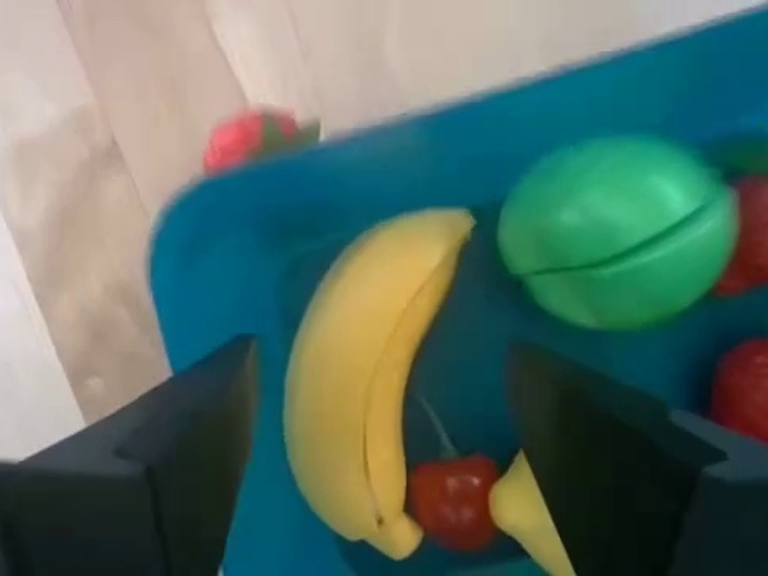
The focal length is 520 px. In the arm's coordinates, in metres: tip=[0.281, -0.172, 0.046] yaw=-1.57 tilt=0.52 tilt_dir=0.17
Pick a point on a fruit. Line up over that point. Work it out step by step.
Fruit: at (615, 231)
Spot straight below the gripper: (378, 370)
Offset right in the picture ~ 0.055 m
Offset up in the picture ~ 0.033 m
Picture right, in the arm's axes = (cos(yaw), sin(yaw)) = (cos(-1.57), sin(-1.57)) = (0.001, -1.000)
Picture up, in the arm's axes = (-sin(yaw), cos(yaw)) = (1.000, 0.001)
Move = offset right * picture right + offset up * picture up = 0.055 * (0.001, -1.000) + 0.033 * (1.000, 0.001) = (0.033, -0.055) m
New position = tip + move = (0.281, -0.172) + (0.033, -0.055) = (0.314, -0.227) m
Distance to move = sqrt(0.033**2 + (-0.055)**2) = 0.064 m
Lined up to begin with (within 0.02 m)? 0.064 >= 0.02, so no
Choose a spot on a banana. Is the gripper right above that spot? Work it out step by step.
Banana: at (384, 285)
Spot straight below the gripper: (378, 370)
Offset right in the picture ~ 0.001 m
Offset up in the picture ~ 0.021 m
Picture right, in the arm's axes = (cos(yaw), sin(yaw)) = (cos(-1.57), sin(-1.57)) = (0.001, -1.000)
Picture up, in the arm's axes = (-sin(yaw), cos(yaw)) = (1.000, 0.001)
Move = offset right * picture right + offset up * picture up = 0.001 * (0.001, -1.000) + 0.021 * (1.000, 0.001) = (0.021, -0.001) m
New position = tip + move = (0.281, -0.172) + (0.021, -0.001) = (0.302, -0.173) m
Distance to move = sqrt(0.021**2 + (-0.001)**2) = 0.021 m
Lined up (within 0.02 m)? 0.021 >= 0.02, so no
